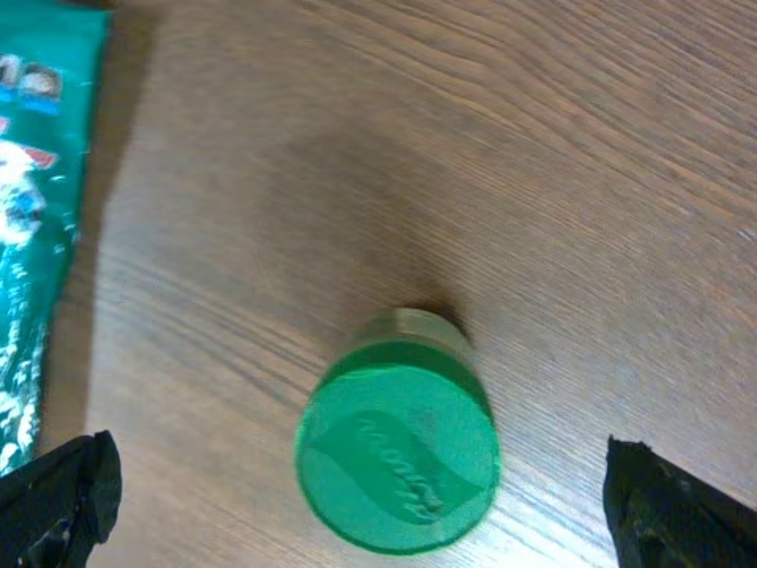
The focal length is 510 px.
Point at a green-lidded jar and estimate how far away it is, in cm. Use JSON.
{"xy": [396, 434], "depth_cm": 15.8}
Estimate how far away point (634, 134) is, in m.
0.212
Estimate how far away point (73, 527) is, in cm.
8.6
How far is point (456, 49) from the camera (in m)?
0.217
